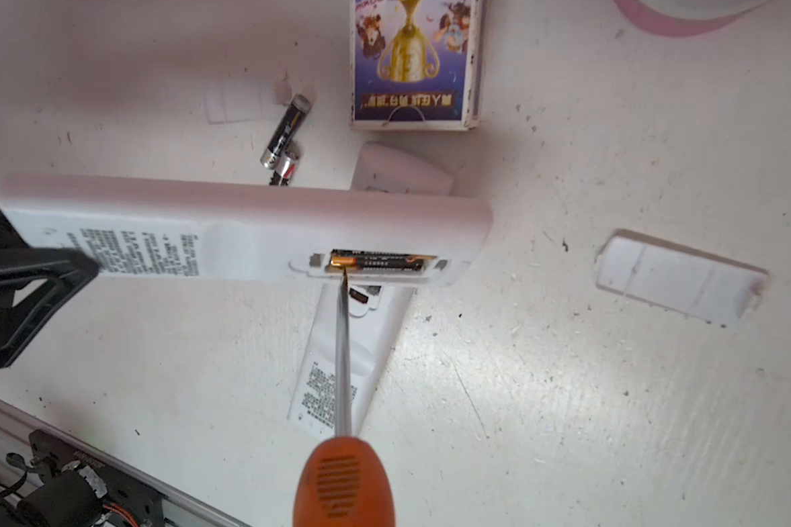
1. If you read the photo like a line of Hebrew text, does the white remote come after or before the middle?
after
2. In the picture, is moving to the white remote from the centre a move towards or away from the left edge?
towards
